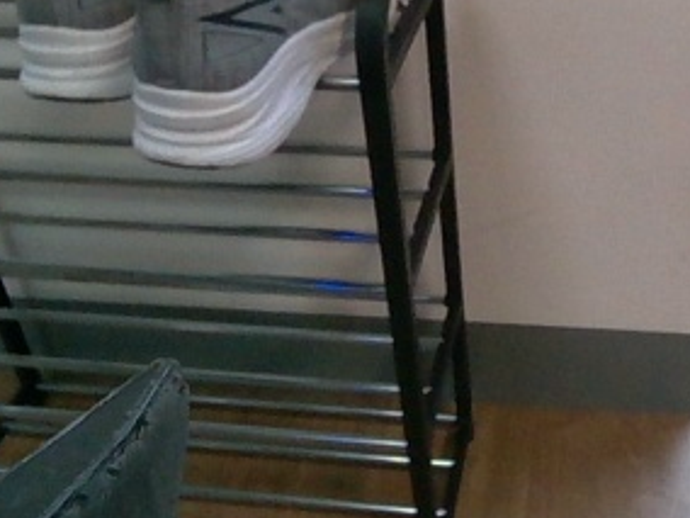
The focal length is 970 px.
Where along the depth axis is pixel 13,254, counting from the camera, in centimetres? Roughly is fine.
93
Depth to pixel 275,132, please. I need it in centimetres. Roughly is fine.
56
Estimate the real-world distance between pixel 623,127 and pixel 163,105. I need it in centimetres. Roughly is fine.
35
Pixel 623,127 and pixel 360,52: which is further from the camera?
pixel 623,127
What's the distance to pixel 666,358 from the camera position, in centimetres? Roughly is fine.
88
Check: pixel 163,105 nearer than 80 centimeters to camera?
Yes
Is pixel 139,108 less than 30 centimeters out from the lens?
No
